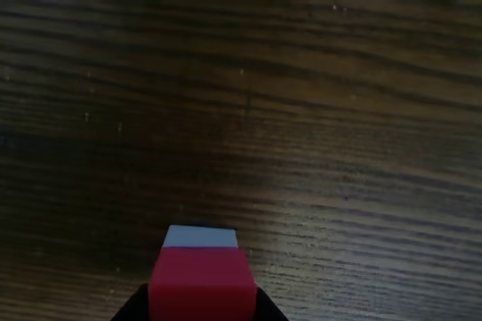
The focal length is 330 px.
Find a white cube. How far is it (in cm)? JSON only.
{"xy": [201, 237], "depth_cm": 12.1}
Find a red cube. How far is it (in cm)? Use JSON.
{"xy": [203, 313], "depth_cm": 8.2}
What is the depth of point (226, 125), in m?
0.124
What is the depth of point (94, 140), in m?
0.126
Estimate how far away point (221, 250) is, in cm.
10.6
